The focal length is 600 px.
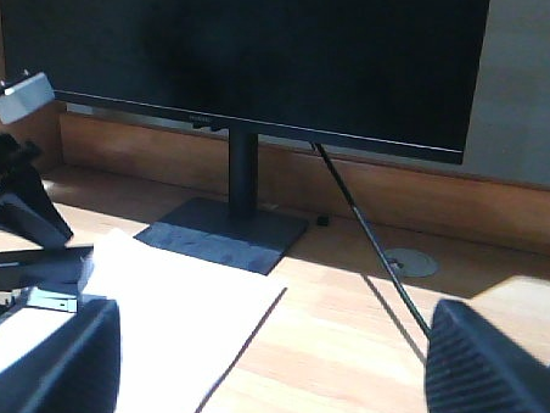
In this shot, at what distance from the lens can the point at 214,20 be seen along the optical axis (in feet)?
1.944

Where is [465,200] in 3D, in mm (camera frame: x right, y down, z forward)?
(229, -7, 728)

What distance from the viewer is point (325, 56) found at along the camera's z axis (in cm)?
55.9

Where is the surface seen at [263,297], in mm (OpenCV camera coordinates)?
(-12, 91, 601)

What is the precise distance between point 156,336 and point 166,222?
9.23 inches

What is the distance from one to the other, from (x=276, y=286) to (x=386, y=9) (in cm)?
28.9

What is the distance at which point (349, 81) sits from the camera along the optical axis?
0.557 meters

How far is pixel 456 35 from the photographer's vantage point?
508 mm

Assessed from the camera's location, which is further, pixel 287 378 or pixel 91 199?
pixel 91 199

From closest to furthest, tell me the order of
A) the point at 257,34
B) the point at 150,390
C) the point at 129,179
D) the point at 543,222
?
the point at 150,390 → the point at 257,34 → the point at 543,222 → the point at 129,179

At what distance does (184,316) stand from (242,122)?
201mm

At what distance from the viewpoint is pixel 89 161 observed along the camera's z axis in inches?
36.48

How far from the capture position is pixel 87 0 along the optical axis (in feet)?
2.114

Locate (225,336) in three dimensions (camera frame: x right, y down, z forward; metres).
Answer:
(-0.044, 0.116, 0.541)

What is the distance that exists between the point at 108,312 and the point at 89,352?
0.58 inches

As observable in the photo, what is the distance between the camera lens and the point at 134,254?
661 mm

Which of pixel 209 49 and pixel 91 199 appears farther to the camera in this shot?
pixel 91 199

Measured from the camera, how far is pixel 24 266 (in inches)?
21.35

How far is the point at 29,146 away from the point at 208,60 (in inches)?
7.59

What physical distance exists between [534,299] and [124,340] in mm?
409

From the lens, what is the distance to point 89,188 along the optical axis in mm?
864

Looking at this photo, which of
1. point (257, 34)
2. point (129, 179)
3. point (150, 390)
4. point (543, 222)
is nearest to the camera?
point (150, 390)

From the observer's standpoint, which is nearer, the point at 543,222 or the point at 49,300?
the point at 49,300
